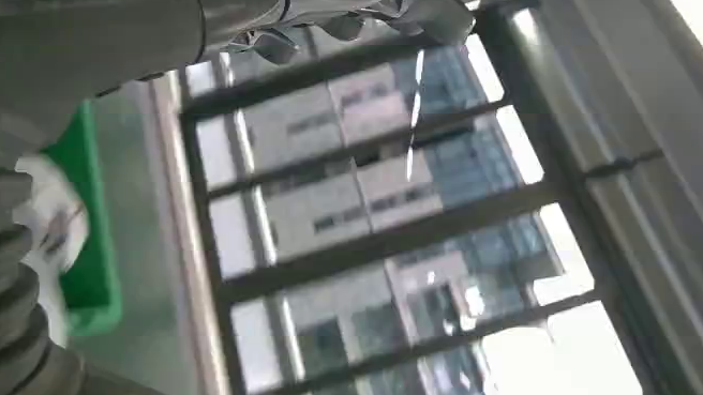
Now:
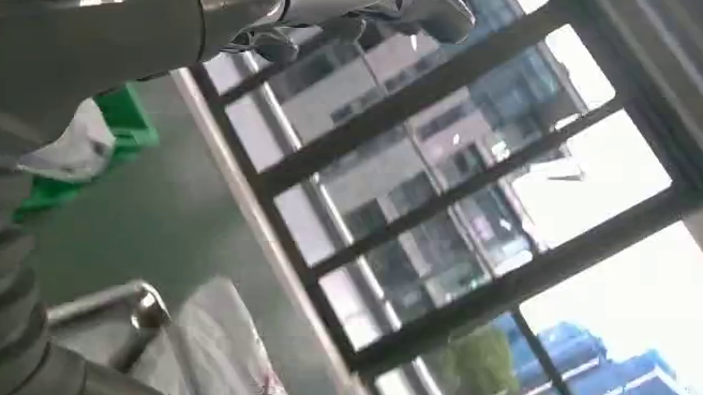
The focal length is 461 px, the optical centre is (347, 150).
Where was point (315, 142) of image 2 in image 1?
[289, 261]
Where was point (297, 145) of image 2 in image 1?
[271, 257]
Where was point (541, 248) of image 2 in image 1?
out of view
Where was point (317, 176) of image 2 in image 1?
[283, 291]
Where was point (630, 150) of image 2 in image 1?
[604, 345]
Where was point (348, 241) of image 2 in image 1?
[299, 374]
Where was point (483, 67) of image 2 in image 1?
[471, 225]
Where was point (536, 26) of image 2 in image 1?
[531, 196]
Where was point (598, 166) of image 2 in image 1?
[570, 354]
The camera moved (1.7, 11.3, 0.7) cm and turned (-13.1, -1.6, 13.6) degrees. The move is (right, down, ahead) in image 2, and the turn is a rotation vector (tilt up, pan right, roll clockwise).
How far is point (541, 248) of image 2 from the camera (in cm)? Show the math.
Same point in image 1: out of view, so can't triangulate
Estimated depth ≈ 246.1 cm
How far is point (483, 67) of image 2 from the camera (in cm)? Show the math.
Same point in image 1: (471, 225)
Lens distortion: small
Without the rotation = (471, 225) rotated by (13.1, 1.6, -13.6) degrees = (486, 87)
Shift in y = 87 - 67 = 20 px
Pixels from centre = 87 - 150 = -63 px
Depth = (focal length × move down - pixels from centre × move ahead) / shift = (461 × 11.3 - (-63) × 0.7) / 20 = (5209.3 - (-44.1)) / 20 = 5253.4 / 20 = 262.7 cm
